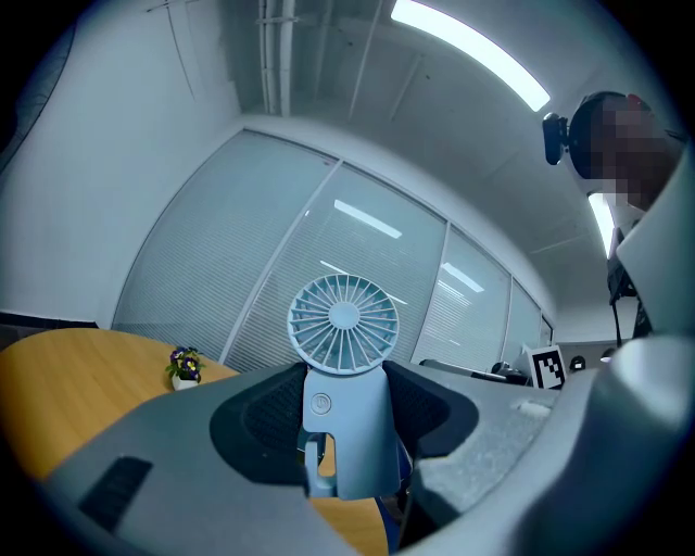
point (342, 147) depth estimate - 1.308 meters
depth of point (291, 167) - 1.171 meters
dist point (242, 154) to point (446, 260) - 2.017 meters
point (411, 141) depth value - 1.557 meters
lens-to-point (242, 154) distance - 1.116 meters
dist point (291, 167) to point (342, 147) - 0.546 meters
